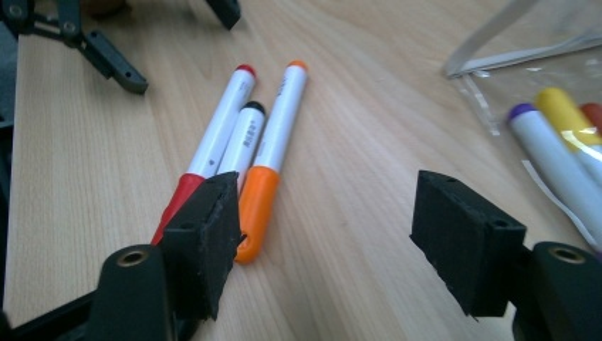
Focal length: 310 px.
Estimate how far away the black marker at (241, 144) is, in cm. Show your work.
Physical size ≈ 1.5 cm
Edge pixels: (230, 140), (255, 149)
Size in pixels = √((255 − 230)² + (149 − 140)²) = 27 px
Depth = focal length × physical size / size in pixels = 310 × 1.5 / 27 = 17.2 cm
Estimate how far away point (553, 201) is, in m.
0.164
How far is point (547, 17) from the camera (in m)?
0.250
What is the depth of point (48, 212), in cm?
16.3
